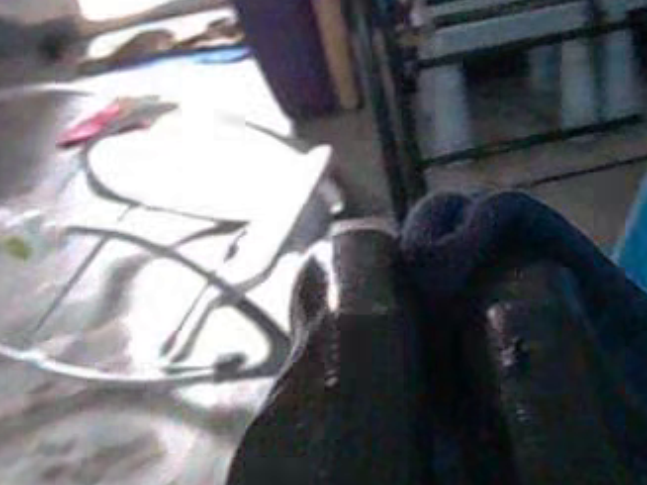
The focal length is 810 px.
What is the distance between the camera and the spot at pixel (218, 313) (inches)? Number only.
49.7
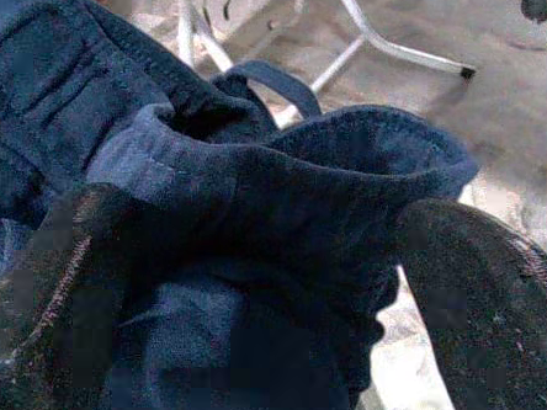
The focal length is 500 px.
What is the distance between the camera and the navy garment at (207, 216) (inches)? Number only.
4.2
